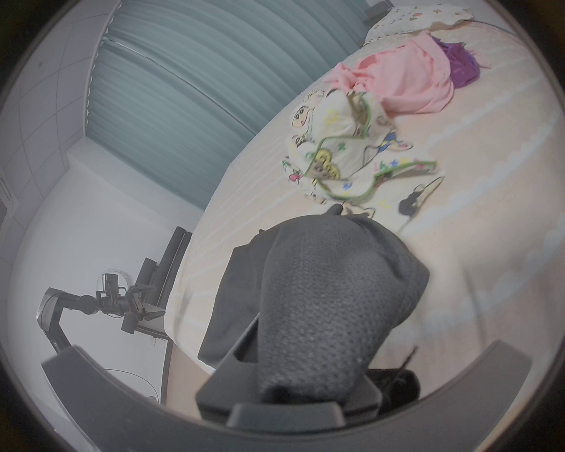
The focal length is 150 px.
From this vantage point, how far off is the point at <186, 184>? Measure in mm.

From where the picture was taken, the point at <186, 184> is about 2024 mm away.

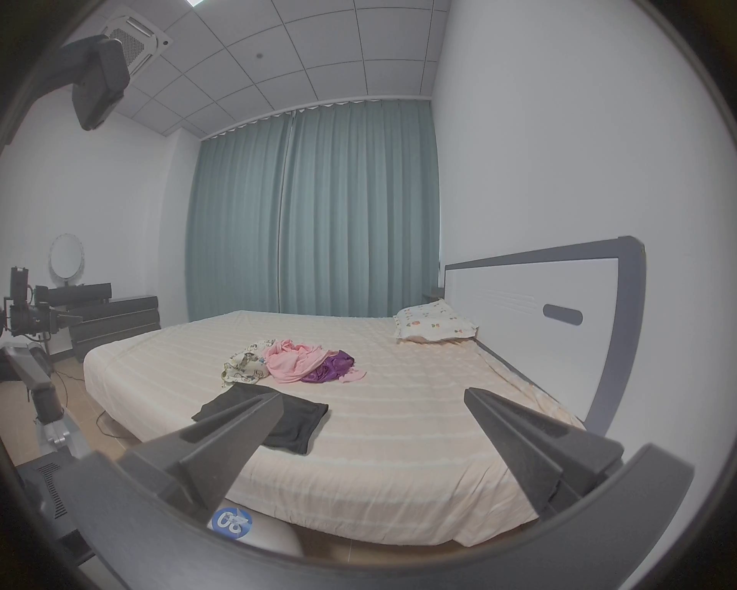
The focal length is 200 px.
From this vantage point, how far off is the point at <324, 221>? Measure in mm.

From where the picture was taken, the point at <324, 221> is about 1990 mm away.

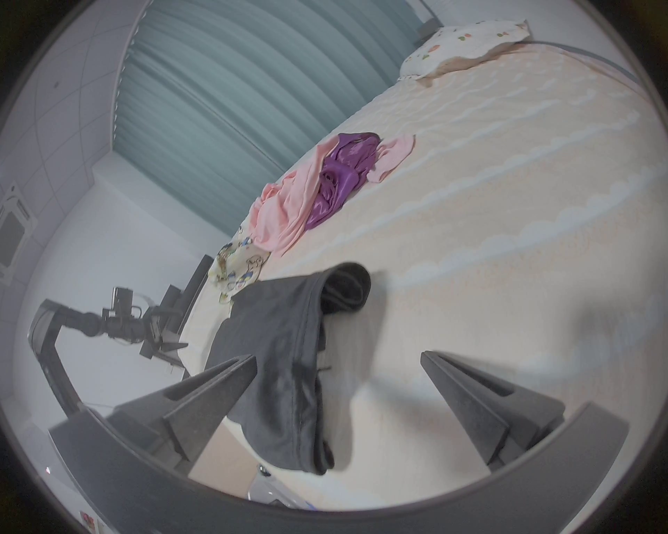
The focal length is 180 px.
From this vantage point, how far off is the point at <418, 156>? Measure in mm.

From where the picture was taken, the point at <418, 156> is about 199 mm away.

